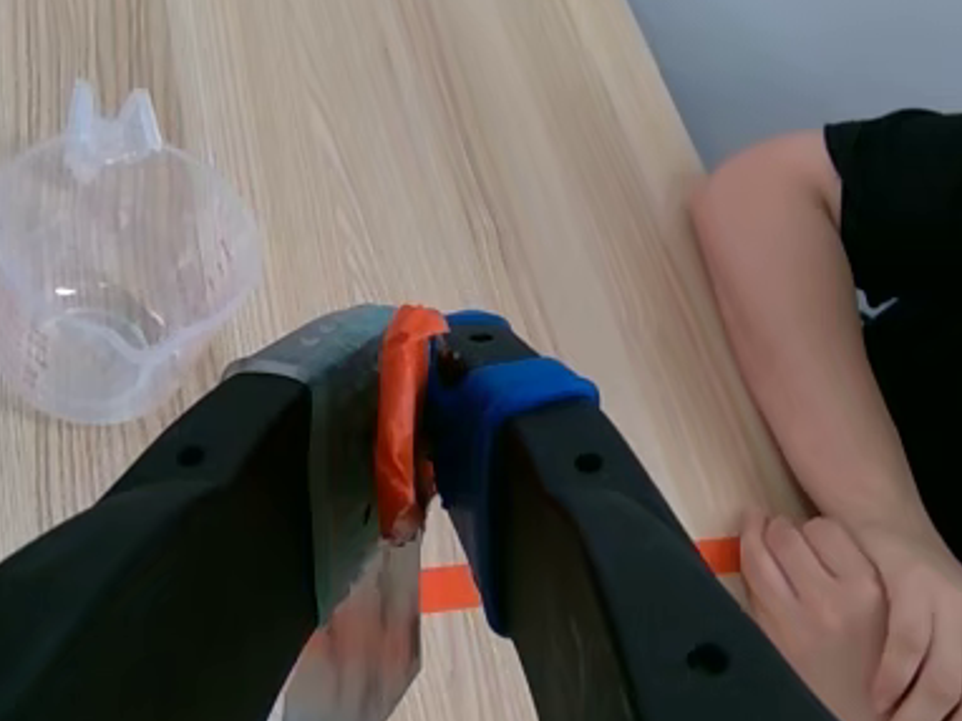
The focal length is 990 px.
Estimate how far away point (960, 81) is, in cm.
83.5
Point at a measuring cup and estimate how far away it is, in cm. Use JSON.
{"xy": [122, 240], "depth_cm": 41.8}
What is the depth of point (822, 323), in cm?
59.2
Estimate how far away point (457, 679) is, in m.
0.416
